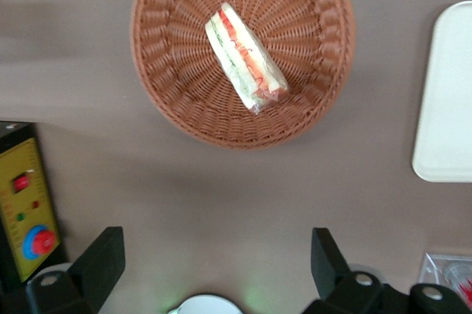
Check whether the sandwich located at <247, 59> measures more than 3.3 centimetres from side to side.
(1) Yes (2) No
1
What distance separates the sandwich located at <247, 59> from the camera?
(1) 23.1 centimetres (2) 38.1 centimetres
2
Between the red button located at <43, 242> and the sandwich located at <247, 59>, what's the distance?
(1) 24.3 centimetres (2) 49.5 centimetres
2
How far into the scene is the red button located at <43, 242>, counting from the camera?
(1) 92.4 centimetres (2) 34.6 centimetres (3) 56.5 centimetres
3
